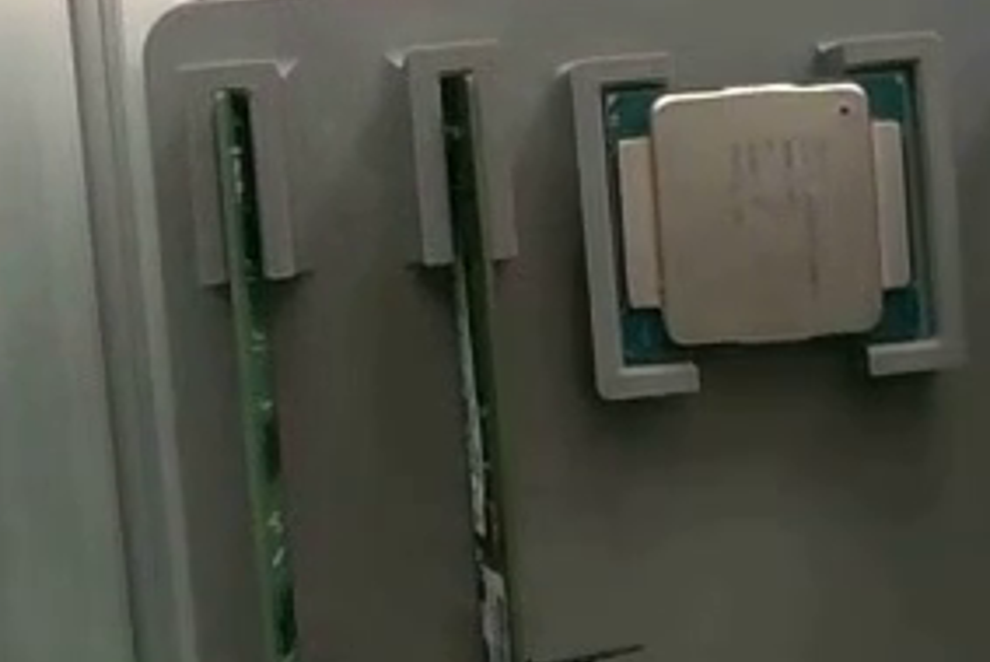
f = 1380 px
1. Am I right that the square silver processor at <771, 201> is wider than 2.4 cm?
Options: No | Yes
Yes
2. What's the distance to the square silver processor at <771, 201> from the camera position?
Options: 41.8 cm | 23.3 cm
23.3 cm
